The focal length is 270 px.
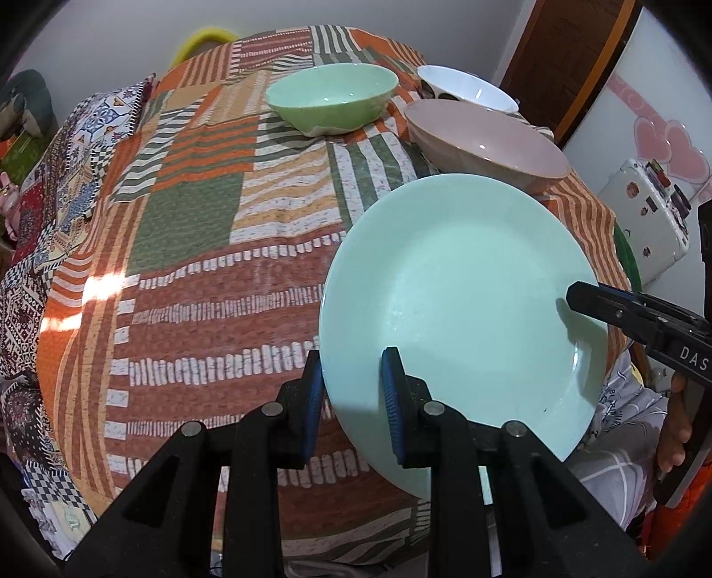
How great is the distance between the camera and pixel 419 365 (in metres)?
0.128

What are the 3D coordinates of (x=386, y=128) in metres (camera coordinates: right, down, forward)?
(0.028, -0.153, 0.231)

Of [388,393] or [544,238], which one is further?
[544,238]

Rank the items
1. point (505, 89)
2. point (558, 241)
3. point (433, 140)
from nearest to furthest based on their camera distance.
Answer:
point (558, 241), point (433, 140), point (505, 89)

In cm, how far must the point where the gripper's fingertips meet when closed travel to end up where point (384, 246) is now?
5.8

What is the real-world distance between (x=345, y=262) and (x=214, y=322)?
0.099 metres

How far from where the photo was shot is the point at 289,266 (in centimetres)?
17.9

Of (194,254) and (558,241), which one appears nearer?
(558,241)

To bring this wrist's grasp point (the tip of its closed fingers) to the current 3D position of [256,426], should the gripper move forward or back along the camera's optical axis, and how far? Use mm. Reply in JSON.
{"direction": "back", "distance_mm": 62}

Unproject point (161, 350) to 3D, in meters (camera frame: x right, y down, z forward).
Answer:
(-0.131, 0.042, 0.146)

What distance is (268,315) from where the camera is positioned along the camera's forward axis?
0.164 meters

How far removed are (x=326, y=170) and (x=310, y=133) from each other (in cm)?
7.0

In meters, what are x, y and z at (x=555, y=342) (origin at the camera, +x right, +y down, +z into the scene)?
(0.124, 0.034, 0.136)

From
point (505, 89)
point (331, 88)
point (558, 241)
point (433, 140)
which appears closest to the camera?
point (558, 241)

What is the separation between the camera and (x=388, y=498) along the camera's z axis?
0.364ft

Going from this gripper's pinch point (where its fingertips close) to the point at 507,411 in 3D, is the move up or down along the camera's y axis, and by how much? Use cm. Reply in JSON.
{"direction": "down", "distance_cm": 3.3}

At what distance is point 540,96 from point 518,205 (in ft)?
7.087

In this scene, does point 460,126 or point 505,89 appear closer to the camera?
point 460,126

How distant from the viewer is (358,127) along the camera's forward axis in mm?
240

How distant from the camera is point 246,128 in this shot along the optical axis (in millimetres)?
261

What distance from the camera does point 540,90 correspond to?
1.260 meters

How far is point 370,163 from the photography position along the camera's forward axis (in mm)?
205

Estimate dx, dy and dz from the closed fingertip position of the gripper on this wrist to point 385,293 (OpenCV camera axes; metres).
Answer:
(0.014, -0.032, 0.005)

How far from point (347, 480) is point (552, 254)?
0.604 feet

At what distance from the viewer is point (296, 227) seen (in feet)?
0.626

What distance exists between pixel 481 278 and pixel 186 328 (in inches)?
7.43

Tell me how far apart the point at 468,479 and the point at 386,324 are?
8.8 centimetres
